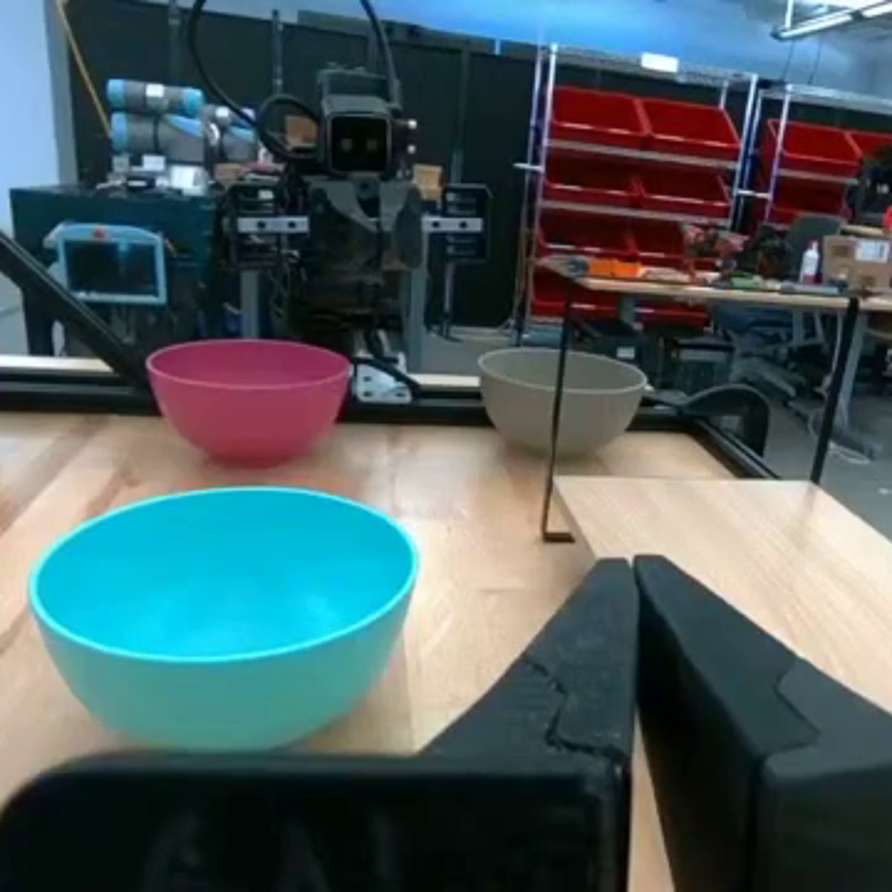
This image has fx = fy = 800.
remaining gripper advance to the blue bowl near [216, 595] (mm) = 235
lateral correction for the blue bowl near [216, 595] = left
